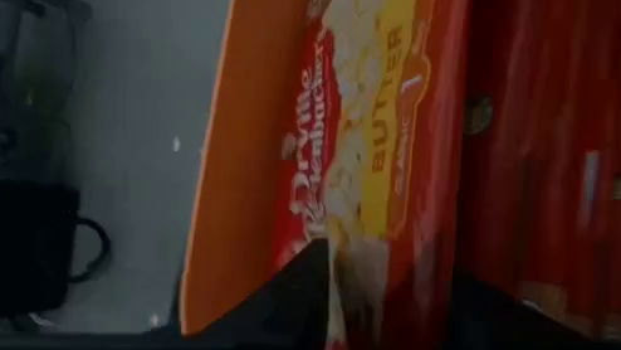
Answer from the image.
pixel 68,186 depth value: 219 cm.
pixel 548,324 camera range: 6 cm.
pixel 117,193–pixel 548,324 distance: 209 cm.
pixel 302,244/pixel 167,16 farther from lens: Pixel 167,16.
